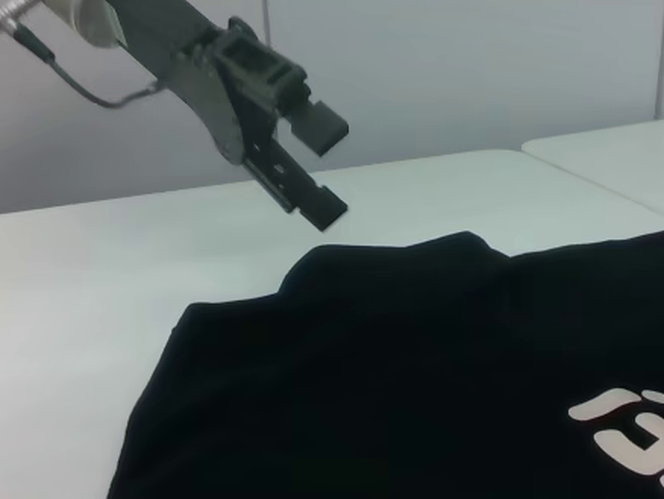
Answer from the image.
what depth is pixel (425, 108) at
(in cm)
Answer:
The image puts pixel (425, 108) at a depth of 86.9cm.
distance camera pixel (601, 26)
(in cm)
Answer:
Pixel (601, 26) is at a depth of 87.8cm.
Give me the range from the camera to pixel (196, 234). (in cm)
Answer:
Pixel (196, 234) appears at a camera distance of 66.7cm.
